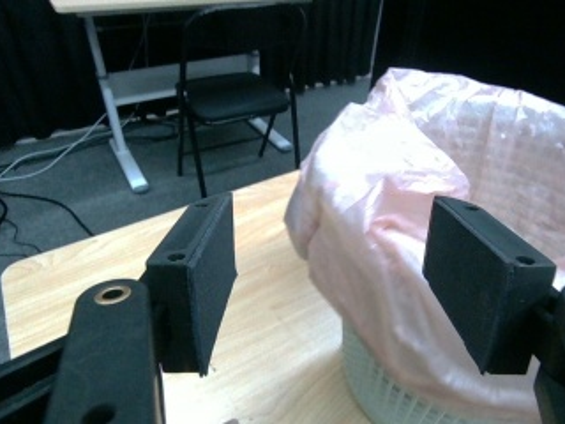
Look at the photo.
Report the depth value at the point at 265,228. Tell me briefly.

2.0 feet or so.

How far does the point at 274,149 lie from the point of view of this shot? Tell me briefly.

Around 6.5 feet.

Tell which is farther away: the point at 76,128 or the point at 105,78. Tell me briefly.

The point at 76,128, by depth.

